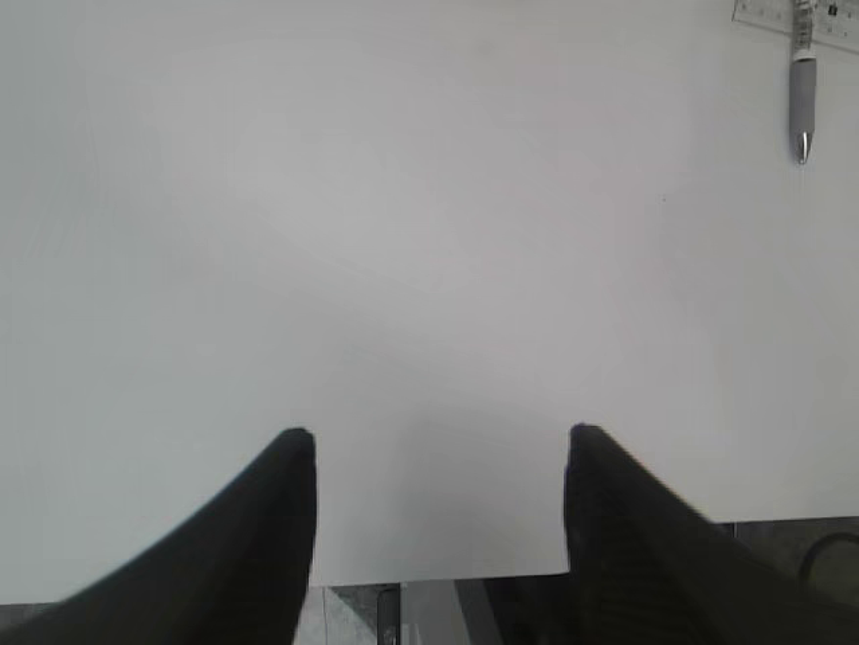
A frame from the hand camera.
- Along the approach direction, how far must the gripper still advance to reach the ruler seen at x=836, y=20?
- 293 mm more.
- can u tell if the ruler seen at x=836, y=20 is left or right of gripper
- Should be right.
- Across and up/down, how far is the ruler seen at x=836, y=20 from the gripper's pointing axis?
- Go 217 mm right and 85 mm up.
